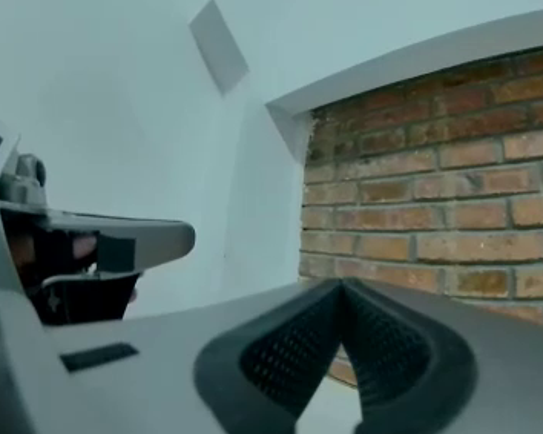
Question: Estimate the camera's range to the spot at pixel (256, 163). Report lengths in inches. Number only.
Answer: 21.7

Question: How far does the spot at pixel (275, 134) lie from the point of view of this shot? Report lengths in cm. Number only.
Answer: 57.9

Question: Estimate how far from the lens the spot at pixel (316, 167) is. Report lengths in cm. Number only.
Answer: 59.0

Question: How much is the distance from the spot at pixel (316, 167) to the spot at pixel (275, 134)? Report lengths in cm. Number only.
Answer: 14.1

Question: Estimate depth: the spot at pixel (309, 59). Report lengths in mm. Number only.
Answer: 431

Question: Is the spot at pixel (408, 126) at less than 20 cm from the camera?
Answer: nope

